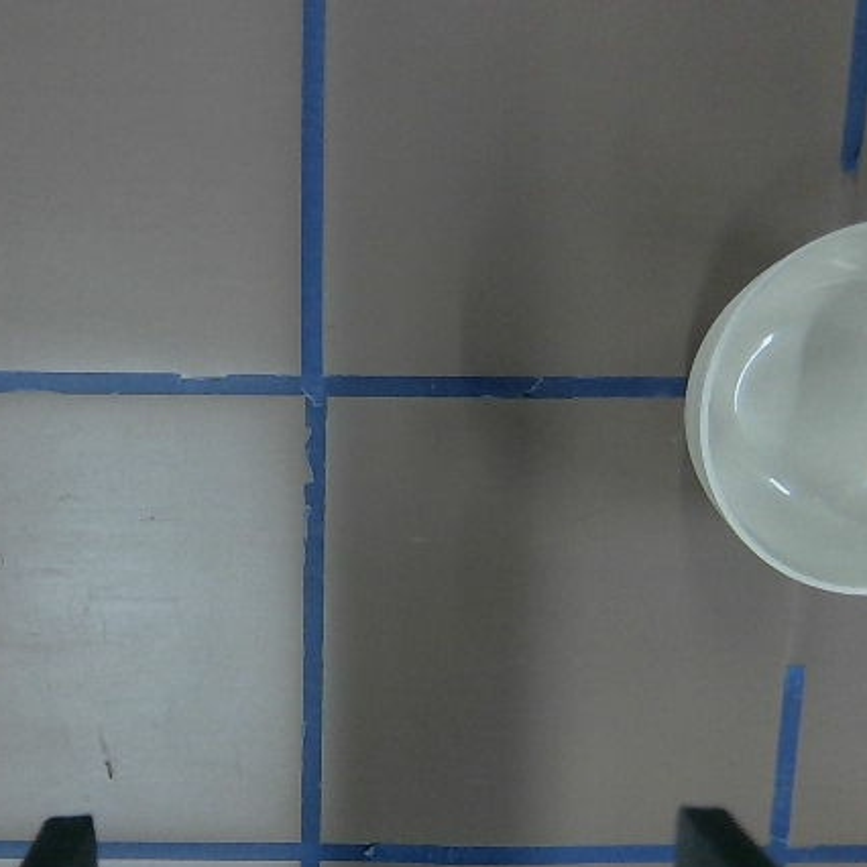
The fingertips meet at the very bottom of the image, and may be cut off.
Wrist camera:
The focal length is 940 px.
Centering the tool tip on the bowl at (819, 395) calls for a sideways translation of 23cm to the right.
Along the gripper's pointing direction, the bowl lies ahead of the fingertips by 30cm.
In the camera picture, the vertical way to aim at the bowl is up.
